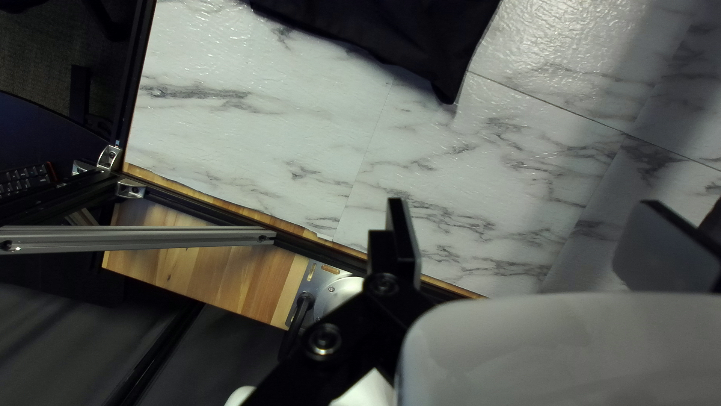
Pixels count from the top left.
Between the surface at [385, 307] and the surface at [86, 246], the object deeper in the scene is the surface at [86, 246].
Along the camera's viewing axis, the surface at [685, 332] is 7.1 cm out.
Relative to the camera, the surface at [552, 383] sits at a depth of 6.3 cm.
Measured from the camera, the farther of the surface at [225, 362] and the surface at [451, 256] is the surface at [225, 362].
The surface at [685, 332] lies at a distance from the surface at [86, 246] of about 44.8 cm.
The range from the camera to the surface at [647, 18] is 47.2 cm.
